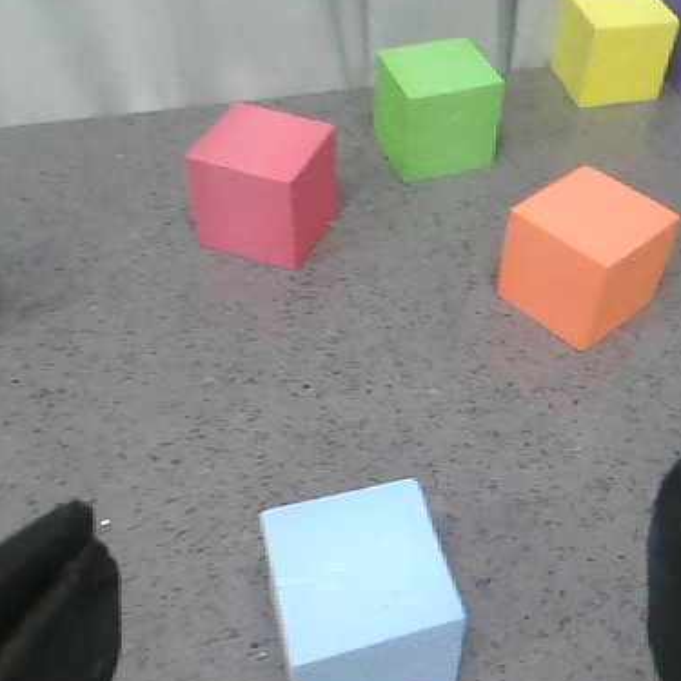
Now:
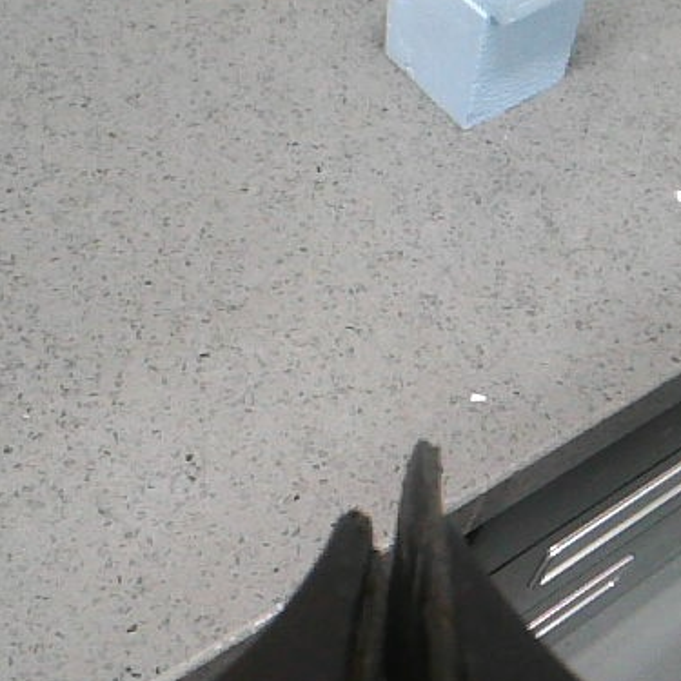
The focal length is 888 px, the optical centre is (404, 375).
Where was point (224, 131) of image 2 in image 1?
[576, 652]
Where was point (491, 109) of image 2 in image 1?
out of view
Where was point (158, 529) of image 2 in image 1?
out of view
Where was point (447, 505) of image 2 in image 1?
out of view
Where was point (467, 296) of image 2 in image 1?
out of view
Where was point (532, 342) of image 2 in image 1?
out of view
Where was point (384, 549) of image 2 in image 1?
out of view
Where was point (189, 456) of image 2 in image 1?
out of view
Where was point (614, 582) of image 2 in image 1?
out of view
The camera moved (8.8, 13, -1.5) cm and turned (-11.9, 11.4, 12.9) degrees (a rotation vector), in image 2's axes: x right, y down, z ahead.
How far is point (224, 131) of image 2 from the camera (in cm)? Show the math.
Same point in image 1: (576, 652)
Lens distortion: small
Without the rotation = (576, 652) rotated by (11.9, -11.4, -12.9) degrees = (429, 433)
Shift in y = 433 − 131 = 302 px
Pixels from centre = 433 − 375 = 58 px
Depth = (focal length × move down − pixels from centre × move ahead) ÷ shift = (888 × 13 − 58 × (-1.5)) ÷ 302 = (11544 − (-87)) ÷ 302 = 11631 ÷ 302 = 38.5 cm
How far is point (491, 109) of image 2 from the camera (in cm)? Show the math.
Same point in image 1: out of view, so can't triangulate
Depth by eye ≈ 39.5 cm
